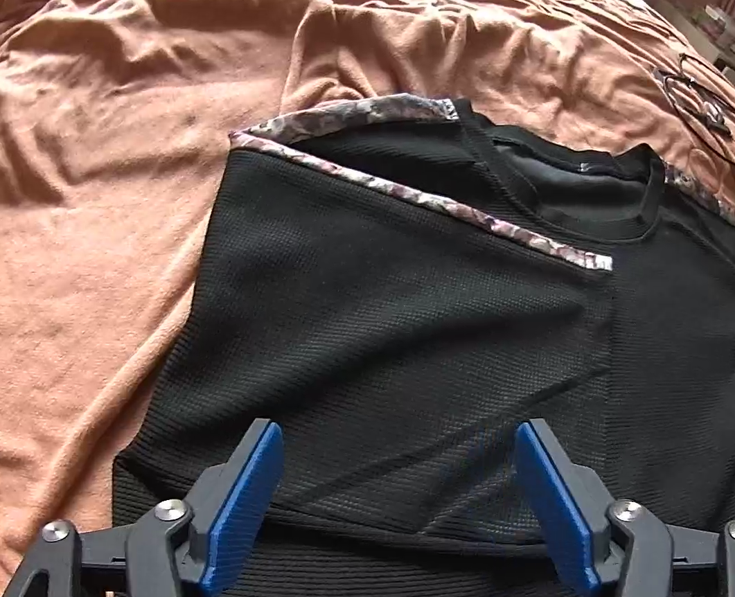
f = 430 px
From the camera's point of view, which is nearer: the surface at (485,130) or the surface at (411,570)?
the surface at (411,570)
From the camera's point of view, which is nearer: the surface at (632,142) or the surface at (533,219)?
the surface at (533,219)
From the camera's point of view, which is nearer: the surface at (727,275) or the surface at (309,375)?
the surface at (309,375)
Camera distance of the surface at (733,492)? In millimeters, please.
188mm
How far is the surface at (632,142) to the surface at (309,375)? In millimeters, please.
356mm
